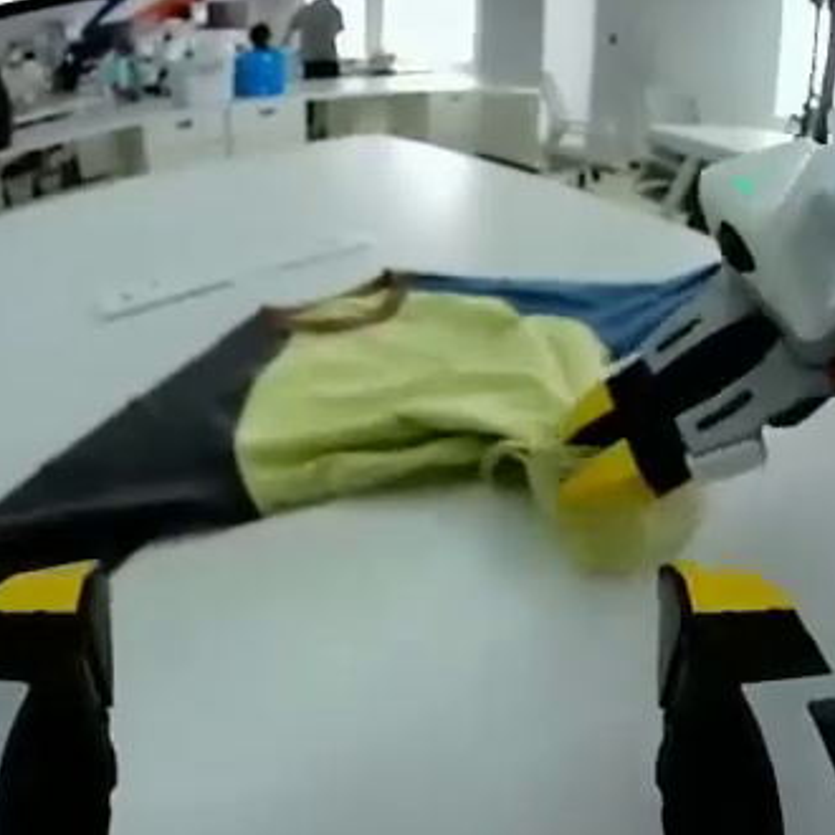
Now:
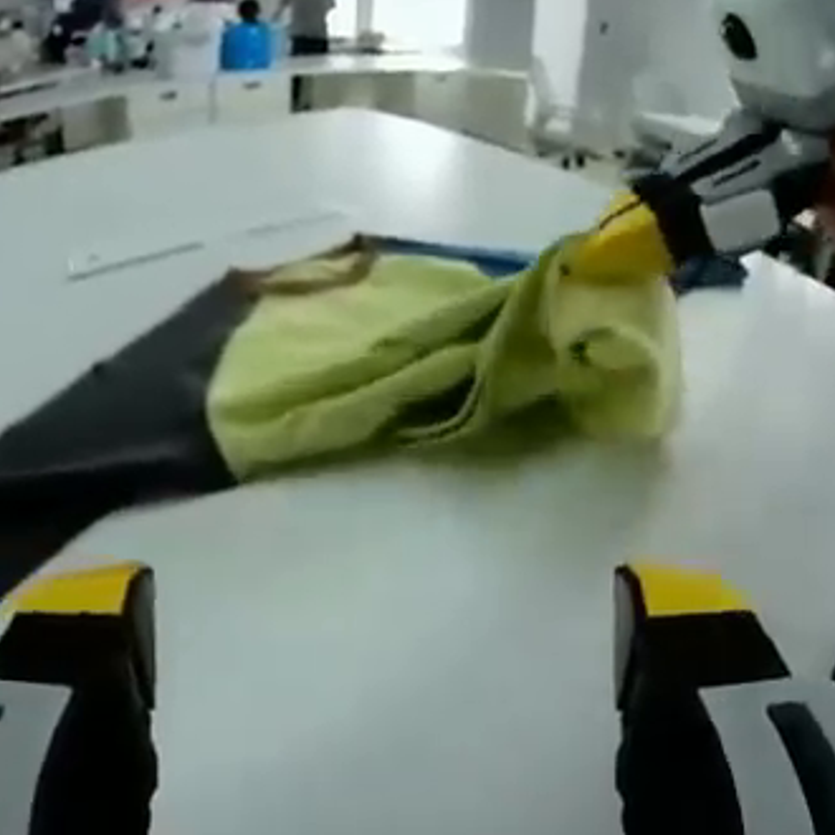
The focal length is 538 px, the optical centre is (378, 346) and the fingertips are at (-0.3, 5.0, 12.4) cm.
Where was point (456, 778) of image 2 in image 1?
[494, 784]
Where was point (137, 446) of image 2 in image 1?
[168, 482]
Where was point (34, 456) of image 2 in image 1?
[68, 493]
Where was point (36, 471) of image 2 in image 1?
[70, 508]
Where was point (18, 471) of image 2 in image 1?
[52, 509]
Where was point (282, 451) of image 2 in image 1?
[315, 486]
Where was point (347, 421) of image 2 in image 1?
[378, 457]
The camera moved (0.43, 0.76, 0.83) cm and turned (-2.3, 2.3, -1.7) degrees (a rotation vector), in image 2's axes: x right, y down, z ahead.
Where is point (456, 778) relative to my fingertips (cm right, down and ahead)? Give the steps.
Match in image 1: (494, 784)
Lens distortion: too large to triangulate
Estimated depth ≈ 13.7 cm
Right of the camera ≈ 2.6 cm
Down from the camera ≈ 14.6 cm
Offset = (right, down, depth) - fingertips = (2.6, 14.6, 13.7) - (-0.3, 5.0, 12.4) = (2.9, 9.6, 1.3) cm
If I closed now, would that point be between the fingertips? no
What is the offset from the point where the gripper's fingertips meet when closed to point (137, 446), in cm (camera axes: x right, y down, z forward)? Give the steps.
Match in image 1: (168, 482)
Lens distortion: too large to triangulate
Estimated depth ≈ 25.5 cm
Right of the camera ≈ -12.5 cm
Down from the camera ≈ 5.2 cm
Offset = (right, down, depth) - fingertips = (-12.5, 5.2, 25.5) - (-0.3, 5.0, 12.4) = (-12.2, 0.2, 13.1) cm
If I closed now, would that point be between the fingertips? no
